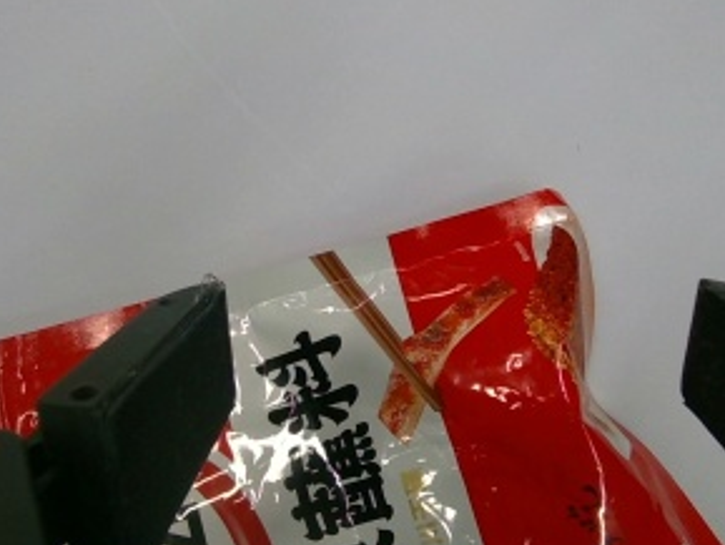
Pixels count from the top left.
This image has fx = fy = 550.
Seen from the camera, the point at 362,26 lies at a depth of 20.2 cm.
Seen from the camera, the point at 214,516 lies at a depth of 14.8 cm.
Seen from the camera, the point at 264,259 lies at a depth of 17.7 cm.
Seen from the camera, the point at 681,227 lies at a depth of 17.3 cm.
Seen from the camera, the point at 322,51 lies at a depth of 20.0 cm.
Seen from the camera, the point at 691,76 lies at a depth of 19.0 cm.
